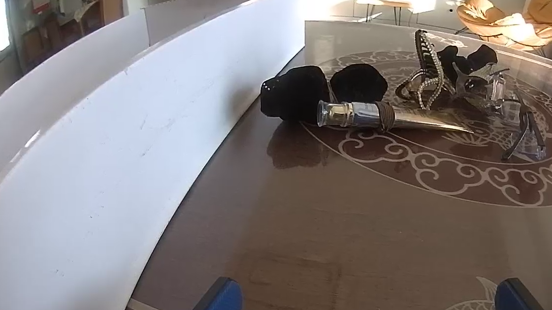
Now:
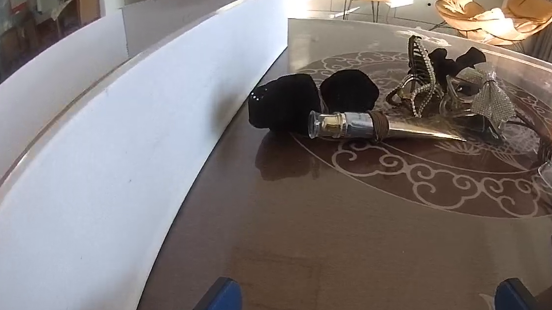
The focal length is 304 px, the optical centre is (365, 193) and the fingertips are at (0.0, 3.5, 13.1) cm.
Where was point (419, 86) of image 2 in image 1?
[427, 80]
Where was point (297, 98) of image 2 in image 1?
[307, 89]
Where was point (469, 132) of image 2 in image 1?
[477, 125]
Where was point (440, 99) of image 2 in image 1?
[450, 94]
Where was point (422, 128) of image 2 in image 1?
[429, 119]
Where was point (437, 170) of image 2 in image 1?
[442, 159]
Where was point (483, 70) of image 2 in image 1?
[495, 68]
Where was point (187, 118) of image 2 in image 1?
[200, 106]
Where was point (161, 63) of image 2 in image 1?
[173, 53]
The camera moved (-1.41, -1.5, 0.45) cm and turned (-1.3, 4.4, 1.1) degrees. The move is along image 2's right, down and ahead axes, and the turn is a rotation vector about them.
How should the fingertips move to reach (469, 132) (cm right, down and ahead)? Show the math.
Match in image 1: (477, 125)
Lens distortion: too large to triangulate
Depth by eye ≈ 27.9 cm
Right of the camera ≈ 10.1 cm
Down from the camera ≈ -5.9 cm
From the fingertips = (right, down, depth) − fingertips = (10.1, -5.9, 27.9) − (0.0, 3.5, 13.1) = (10.1, -9.4, 14.8) cm
Between the fingers? no
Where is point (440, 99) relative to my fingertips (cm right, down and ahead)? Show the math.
Match in image 1: (450, 94)
Lens distortion: too large to triangulate
Depth by eye ≈ 29.8 cm
Right of the camera ≈ 7.8 cm
Down from the camera ≈ -9.8 cm
From the fingertips = (right, down, depth) − fingertips = (7.8, -9.8, 29.8) − (0.0, 3.5, 13.1) = (7.8, -13.3, 16.7) cm
Between the fingers? no
